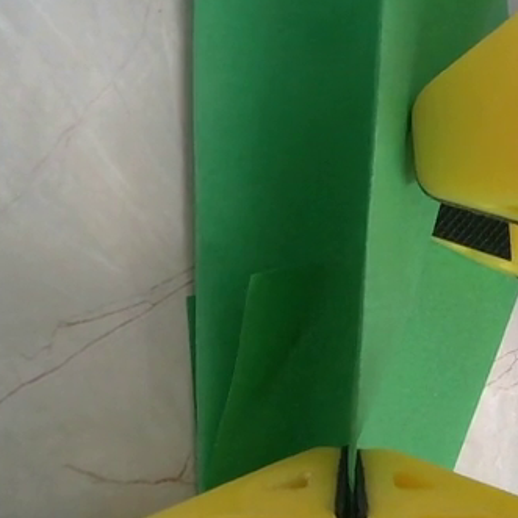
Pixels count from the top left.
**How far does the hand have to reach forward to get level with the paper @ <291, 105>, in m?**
0.033 meters

